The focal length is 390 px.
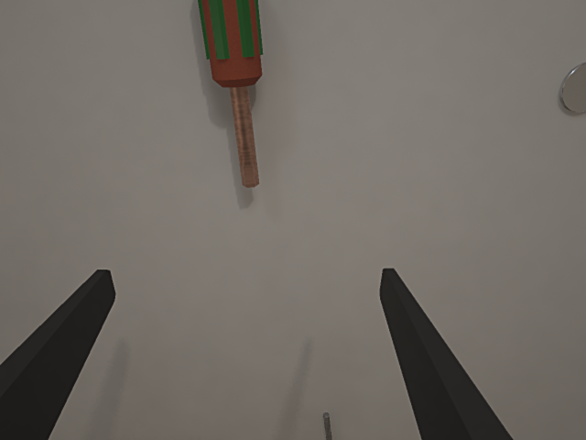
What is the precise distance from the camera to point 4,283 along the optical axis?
0.629 feet

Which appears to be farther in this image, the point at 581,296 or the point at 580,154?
the point at 581,296

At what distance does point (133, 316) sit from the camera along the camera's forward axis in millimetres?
204

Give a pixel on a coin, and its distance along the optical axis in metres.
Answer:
[574, 89], 0.163 metres

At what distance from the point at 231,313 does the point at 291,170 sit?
85 mm

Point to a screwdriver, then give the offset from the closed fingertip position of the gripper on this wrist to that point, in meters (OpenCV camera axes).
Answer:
(235, 67), offset (-0.006, -0.073, 0.012)

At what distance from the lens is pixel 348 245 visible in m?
0.19

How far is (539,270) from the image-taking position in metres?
0.20

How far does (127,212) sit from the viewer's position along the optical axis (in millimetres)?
179

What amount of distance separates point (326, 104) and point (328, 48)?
2.1 centimetres

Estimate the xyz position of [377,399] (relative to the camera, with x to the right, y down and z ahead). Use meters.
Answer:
(0.052, 0.110, 0.240)

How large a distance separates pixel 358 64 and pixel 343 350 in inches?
5.95

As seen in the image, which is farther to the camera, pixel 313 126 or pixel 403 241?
pixel 403 241

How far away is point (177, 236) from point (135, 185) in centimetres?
3.0

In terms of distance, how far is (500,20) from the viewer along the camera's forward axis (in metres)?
0.15

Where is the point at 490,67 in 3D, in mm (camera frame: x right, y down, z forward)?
(81, -62, 159)

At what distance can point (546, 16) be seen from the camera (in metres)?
0.15

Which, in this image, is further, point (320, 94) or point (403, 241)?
point (403, 241)

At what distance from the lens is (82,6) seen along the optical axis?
0.470ft
